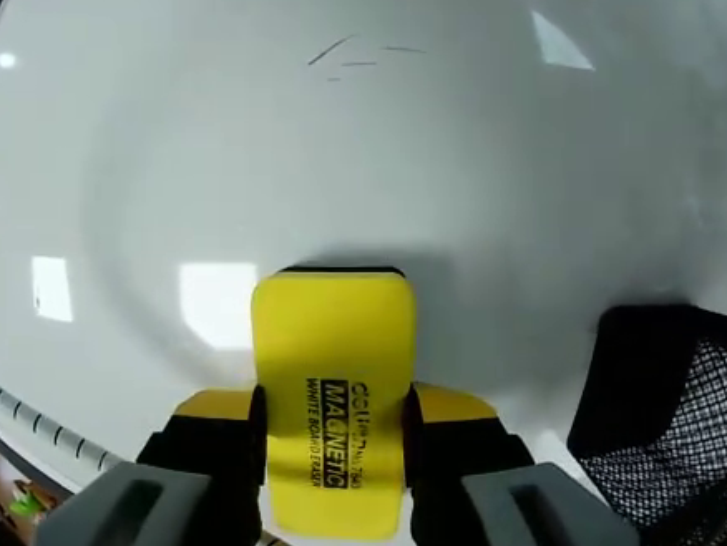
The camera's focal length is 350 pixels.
Depth estimate for point 55,92, please. Answer in inches. Tell me briefly.

Estimated at 4.9 in.

Of point 312,193 and point 380,380, which is a longer way from the camera? Answer in a sentence.

Point 312,193 is more distant.

Report the point-to-point distance between point 400,268 and point 400,485. Answer in inches. Tell me briefly.

Best guess: 3.0 in.

What's the z-distance of point 155,219 from the camera? Answer in inches. Tell me briefly.

About 5.0 in.

At what distance from the camera does point 434,266 appear? Answer in inches. Tell me briefly.

Around 4.9 in.

